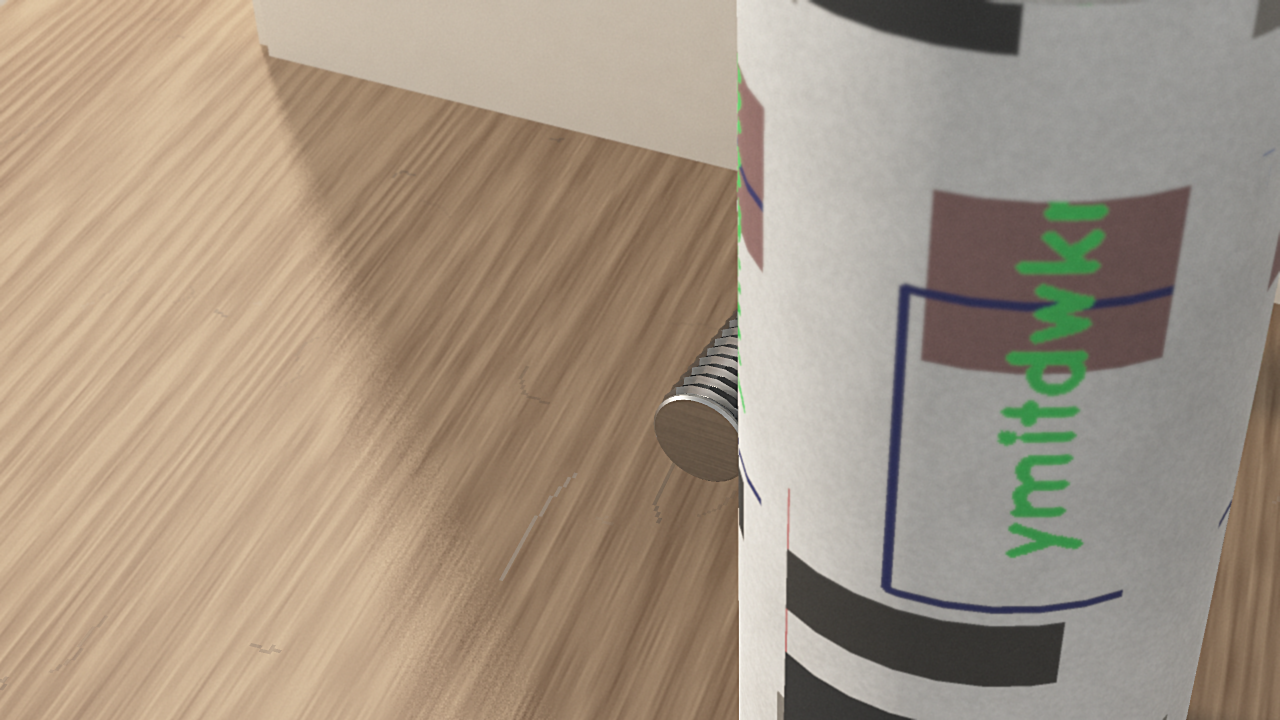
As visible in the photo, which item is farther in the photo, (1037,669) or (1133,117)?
(1037,669)

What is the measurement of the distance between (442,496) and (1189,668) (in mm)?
128

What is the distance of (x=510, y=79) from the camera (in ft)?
1.259

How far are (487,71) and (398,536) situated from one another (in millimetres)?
126

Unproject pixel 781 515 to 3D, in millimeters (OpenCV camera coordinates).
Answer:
(14, 16, 197)

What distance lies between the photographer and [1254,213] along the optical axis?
6.57 inches

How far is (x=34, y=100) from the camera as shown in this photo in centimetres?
40.0

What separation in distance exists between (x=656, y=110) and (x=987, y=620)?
0.652ft

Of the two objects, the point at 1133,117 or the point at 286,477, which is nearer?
the point at 1133,117

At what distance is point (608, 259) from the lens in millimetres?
348

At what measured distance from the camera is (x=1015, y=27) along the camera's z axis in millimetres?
149

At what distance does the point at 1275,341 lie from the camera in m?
0.322

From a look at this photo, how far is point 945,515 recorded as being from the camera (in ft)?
0.595

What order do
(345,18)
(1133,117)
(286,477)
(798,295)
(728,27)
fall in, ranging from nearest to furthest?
(1133,117) → (798,295) → (286,477) → (728,27) → (345,18)

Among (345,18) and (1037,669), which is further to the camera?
(345,18)

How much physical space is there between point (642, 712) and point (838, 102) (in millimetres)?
124

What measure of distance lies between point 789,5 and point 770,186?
0.065 feet

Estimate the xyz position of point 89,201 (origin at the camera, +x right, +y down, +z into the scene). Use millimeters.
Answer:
(-106, -30, 369)

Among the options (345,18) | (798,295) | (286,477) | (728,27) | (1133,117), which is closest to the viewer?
(1133,117)

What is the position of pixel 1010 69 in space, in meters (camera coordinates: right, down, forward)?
(0.029, -0.023, 0.151)

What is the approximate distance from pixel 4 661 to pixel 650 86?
163 mm

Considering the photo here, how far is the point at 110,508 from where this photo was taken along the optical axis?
11.77 inches

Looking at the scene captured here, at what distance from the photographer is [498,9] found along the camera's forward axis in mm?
375
